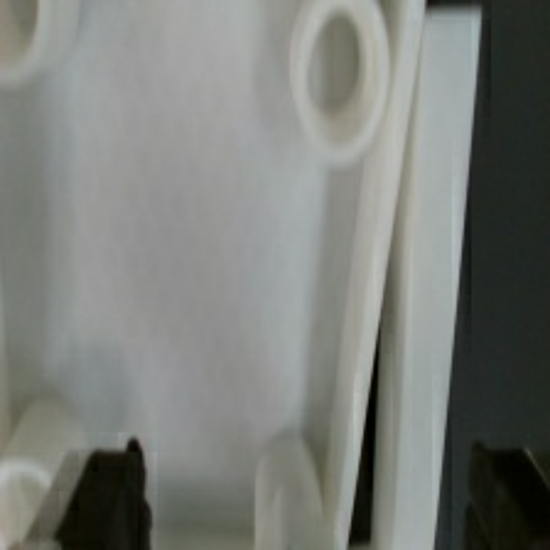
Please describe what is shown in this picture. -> A blurry close-up shows a white, shallow tray-like piece with raised edges and hollow round posts, beside a long white strip against a dark background, with dark gripper fingers at the bottom.
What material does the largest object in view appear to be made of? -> Apparently smooth plastic
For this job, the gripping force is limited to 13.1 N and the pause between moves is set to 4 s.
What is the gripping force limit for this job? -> The gripping force limit is 13.1 N.
What's the z-distance of the spot located at [173, 271] from the camera? Give it in m. Answer in JSON. -> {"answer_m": 0.174}
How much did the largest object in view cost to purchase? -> The photo cannot show that.
Measure pixel [305, 435] to the spot located at [173, 271], straight line. Give it in m. Answer in JSON. -> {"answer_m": 0.080}
